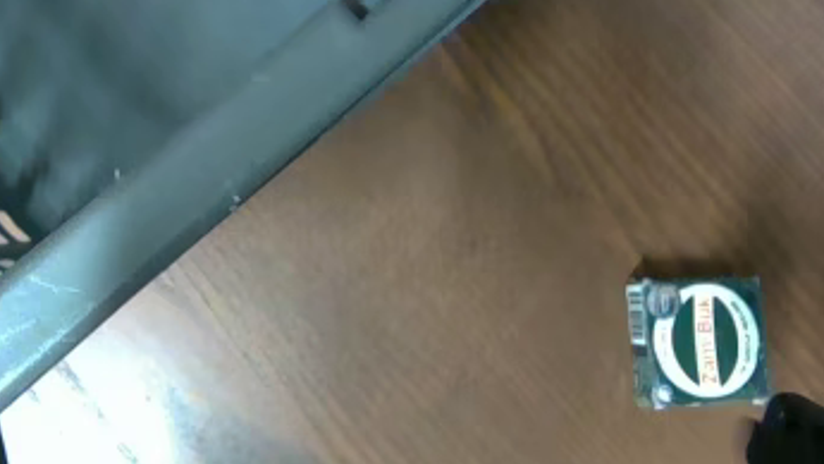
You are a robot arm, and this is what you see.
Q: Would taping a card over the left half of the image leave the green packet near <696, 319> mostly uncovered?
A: yes
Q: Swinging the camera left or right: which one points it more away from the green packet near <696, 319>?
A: left
